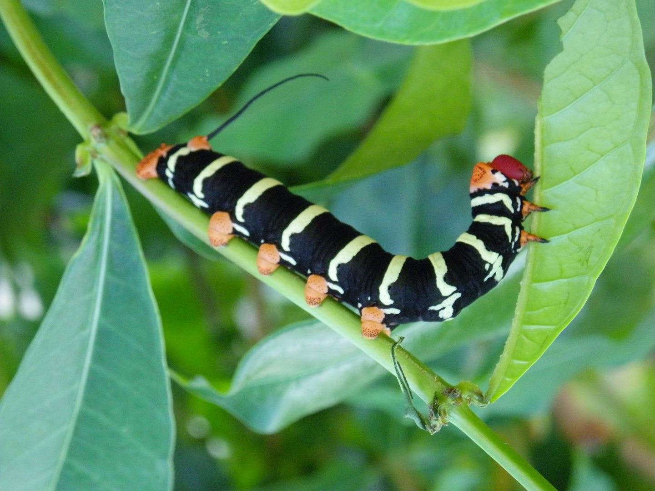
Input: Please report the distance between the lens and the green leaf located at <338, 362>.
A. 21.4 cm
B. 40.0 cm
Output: A.
